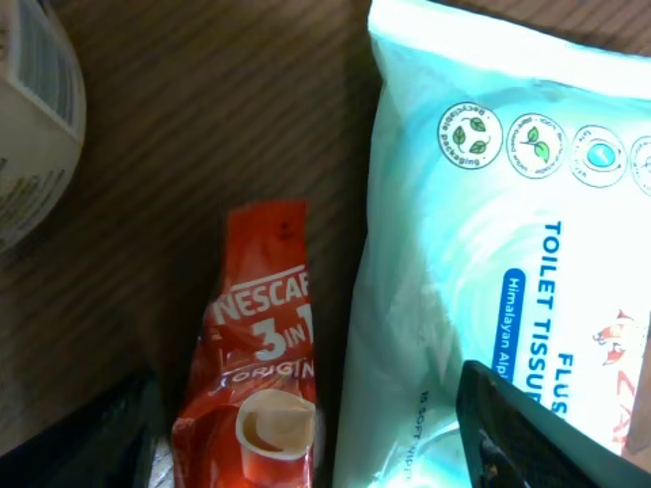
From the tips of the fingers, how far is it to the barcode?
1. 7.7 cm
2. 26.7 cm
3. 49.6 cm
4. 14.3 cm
1. 7.7 cm
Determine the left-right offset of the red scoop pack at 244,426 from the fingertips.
0.9 cm to the left
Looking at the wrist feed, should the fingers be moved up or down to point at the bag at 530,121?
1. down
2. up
2. up
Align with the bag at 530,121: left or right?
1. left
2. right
2. right
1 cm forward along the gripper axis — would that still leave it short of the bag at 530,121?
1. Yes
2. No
1. Yes
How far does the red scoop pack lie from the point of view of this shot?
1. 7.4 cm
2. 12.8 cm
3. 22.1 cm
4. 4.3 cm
1. 7.4 cm
